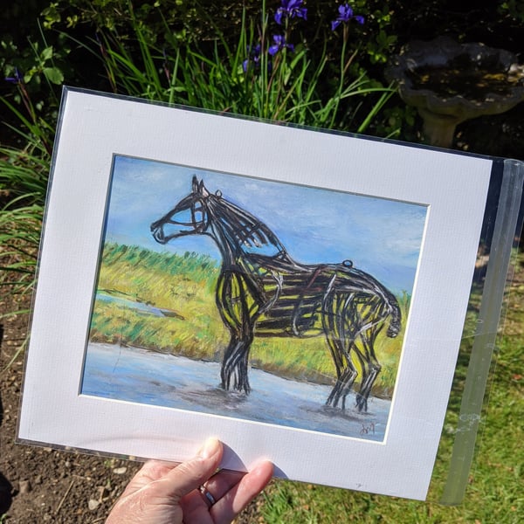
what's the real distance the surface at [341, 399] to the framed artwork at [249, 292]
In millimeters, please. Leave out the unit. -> 85
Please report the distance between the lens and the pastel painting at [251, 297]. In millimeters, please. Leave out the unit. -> 494
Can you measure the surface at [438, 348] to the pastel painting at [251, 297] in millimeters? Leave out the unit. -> 114
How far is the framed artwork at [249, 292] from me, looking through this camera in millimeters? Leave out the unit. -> 494
